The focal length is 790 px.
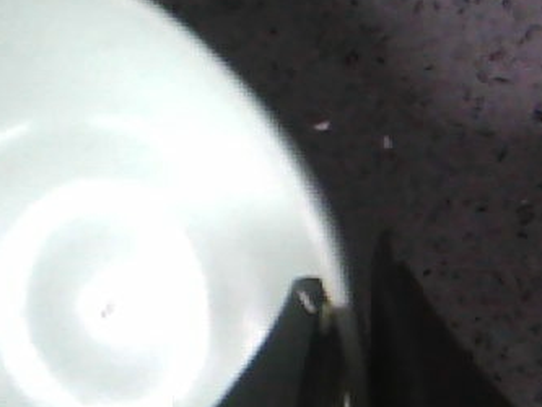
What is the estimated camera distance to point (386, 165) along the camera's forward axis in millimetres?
155

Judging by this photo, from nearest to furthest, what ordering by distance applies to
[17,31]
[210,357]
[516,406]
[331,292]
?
1. [516,406]
2. [331,292]
3. [17,31]
4. [210,357]

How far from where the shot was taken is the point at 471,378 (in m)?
0.085

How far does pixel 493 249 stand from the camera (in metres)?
0.149

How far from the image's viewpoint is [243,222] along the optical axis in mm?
149

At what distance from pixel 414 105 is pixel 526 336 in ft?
0.158

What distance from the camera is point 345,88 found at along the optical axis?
0.513 ft

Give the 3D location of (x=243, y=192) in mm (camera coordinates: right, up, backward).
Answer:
(-5, 2, -146)

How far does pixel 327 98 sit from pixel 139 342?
0.199ft

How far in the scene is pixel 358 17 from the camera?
15.4 centimetres

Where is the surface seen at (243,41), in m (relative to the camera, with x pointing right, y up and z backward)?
(-0.006, 0.033, -0.163)

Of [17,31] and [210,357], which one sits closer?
[17,31]

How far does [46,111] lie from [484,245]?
86mm

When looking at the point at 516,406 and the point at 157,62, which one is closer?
the point at 516,406

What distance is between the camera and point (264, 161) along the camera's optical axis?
0.457 ft

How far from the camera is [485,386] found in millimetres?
83

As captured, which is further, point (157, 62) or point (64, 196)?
point (64, 196)

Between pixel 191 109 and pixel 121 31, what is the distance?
0.063ft

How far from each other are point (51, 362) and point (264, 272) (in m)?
0.051

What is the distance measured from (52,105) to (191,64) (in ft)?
0.103

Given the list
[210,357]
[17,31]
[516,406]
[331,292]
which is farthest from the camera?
[210,357]

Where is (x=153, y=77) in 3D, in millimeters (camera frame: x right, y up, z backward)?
(-21, 22, -141)

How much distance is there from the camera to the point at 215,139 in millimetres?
145
